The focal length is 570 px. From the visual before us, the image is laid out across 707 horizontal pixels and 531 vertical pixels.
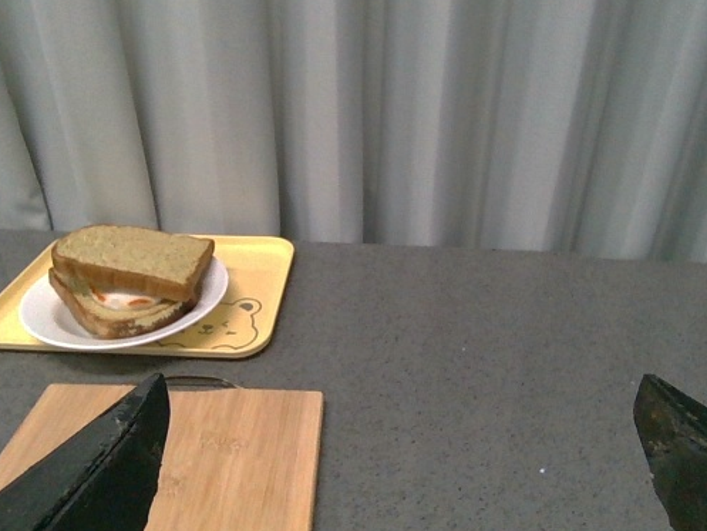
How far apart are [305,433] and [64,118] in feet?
1.521

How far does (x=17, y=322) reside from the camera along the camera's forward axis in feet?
1.907

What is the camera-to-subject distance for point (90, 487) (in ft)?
0.241

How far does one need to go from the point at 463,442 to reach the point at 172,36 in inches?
19.89

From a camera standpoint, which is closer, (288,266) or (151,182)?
(288,266)

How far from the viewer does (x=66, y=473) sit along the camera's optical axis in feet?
0.238

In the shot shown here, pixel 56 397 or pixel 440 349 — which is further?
pixel 440 349

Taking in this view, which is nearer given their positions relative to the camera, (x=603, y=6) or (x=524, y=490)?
(x=524, y=490)

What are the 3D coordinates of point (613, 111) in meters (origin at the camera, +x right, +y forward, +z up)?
(0.306, 0.667, 0.181)

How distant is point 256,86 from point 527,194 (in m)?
0.348

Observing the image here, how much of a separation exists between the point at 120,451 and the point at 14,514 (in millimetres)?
16

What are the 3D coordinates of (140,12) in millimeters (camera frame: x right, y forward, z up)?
(-233, 609, 277)

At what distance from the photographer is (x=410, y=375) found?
20.21 inches

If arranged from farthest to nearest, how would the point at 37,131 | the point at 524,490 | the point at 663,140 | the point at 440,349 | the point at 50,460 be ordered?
the point at 37,131
the point at 663,140
the point at 440,349
the point at 524,490
the point at 50,460

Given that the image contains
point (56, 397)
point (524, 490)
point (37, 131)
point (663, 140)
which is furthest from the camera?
point (37, 131)

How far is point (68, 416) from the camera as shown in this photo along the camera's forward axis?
44.6 centimetres

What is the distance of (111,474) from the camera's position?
0.257 feet

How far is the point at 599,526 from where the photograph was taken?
0.386 m

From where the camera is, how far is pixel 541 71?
2.049ft

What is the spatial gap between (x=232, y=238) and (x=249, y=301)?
0.137 meters

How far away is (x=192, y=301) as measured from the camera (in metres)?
0.554

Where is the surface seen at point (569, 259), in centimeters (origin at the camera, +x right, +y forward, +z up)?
(26.6, 70.0, 0.7)

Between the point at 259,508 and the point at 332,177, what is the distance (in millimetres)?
415
